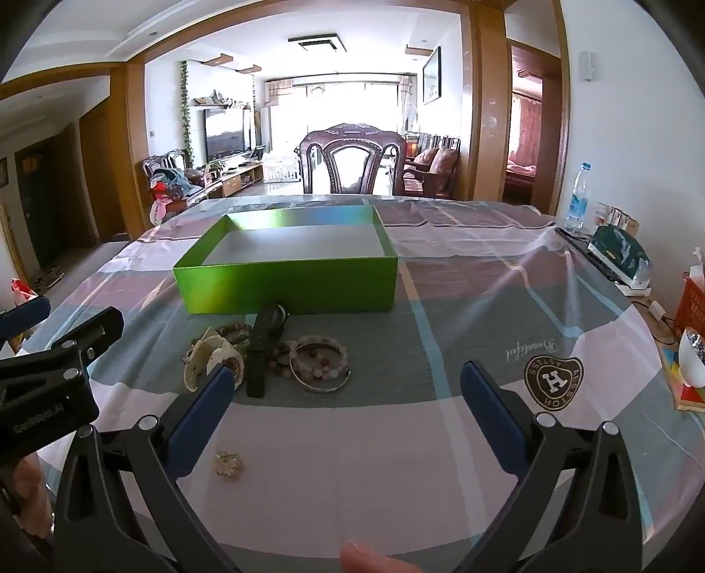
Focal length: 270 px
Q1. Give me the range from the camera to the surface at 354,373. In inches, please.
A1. 9.9 in

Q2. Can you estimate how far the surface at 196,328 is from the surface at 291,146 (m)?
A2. 5.716 m

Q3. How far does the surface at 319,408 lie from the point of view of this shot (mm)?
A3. 219 mm

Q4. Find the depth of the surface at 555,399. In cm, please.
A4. 19.9 cm

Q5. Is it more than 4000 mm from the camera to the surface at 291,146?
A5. yes

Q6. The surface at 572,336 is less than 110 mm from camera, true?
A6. no

